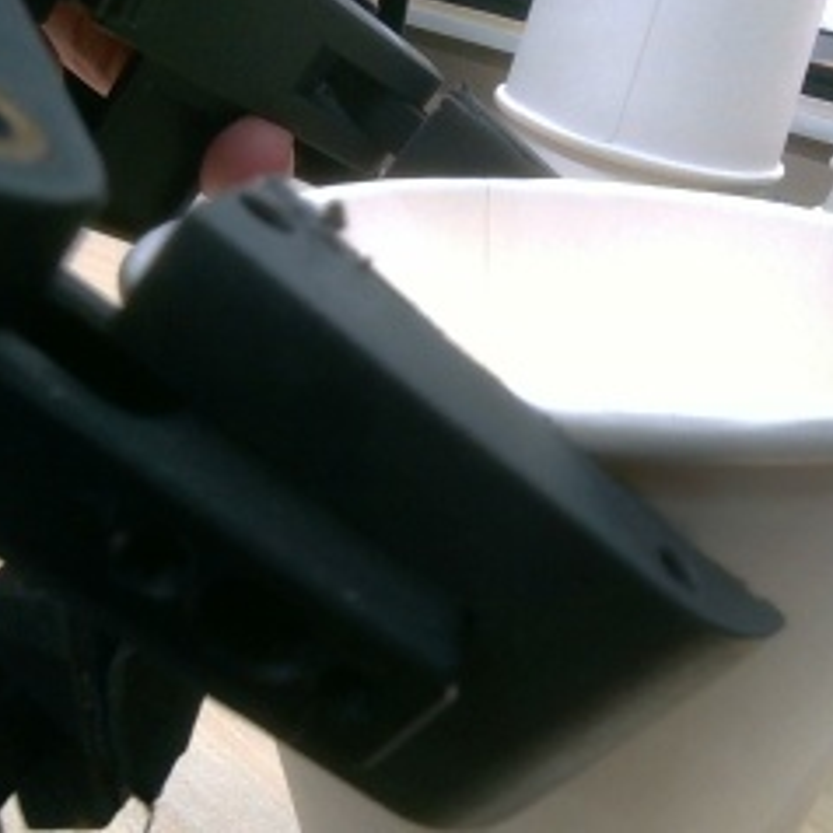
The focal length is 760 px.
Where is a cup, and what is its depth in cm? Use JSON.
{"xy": [649, 92], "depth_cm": 18.8}
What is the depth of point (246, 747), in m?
0.184
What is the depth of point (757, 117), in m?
0.197
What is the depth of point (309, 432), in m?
0.031
